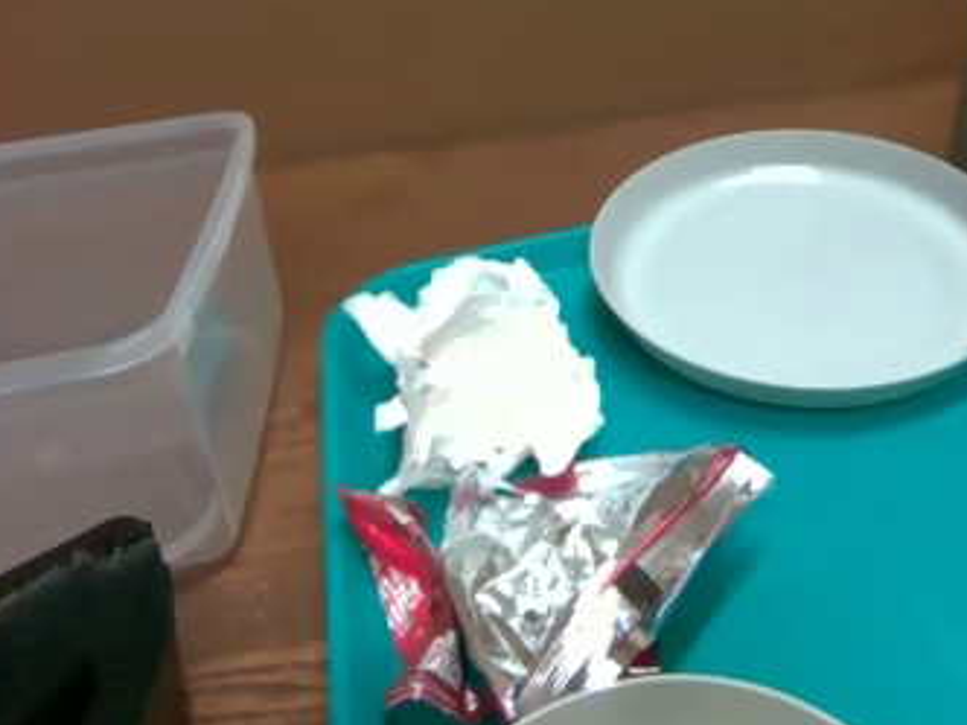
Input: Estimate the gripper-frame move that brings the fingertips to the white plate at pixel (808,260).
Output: 8.8 cm right, 13.5 cm down, 32.7 cm forward
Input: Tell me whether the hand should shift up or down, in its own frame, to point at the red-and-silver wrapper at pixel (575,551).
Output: Down
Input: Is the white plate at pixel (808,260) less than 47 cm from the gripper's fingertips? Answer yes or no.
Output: Yes
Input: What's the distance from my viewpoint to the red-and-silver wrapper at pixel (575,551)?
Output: 27.4 cm
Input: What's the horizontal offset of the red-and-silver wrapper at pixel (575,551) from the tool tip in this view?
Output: 1.3 cm left
